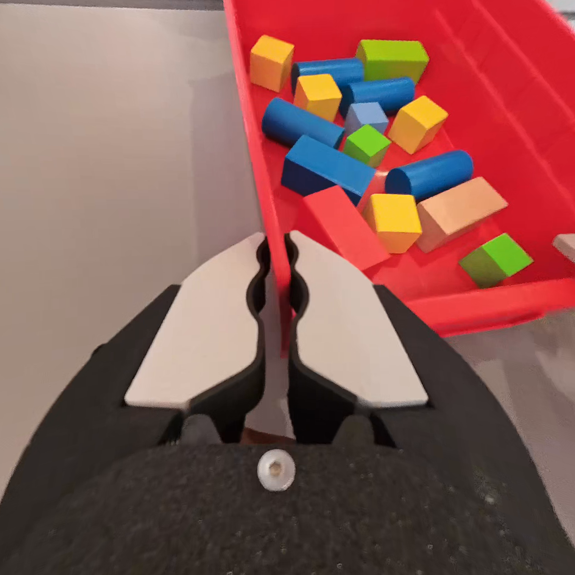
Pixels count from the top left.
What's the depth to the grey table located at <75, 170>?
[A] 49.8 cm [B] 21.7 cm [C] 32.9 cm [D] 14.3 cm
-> B
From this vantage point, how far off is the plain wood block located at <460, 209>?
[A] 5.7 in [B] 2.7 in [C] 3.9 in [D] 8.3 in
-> D
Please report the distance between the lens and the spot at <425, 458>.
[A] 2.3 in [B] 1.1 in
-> A
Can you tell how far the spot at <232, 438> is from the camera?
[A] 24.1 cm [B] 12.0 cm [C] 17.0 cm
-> C
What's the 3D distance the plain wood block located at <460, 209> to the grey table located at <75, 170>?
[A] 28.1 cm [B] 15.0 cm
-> A
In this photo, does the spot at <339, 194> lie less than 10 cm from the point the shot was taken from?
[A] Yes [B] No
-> B
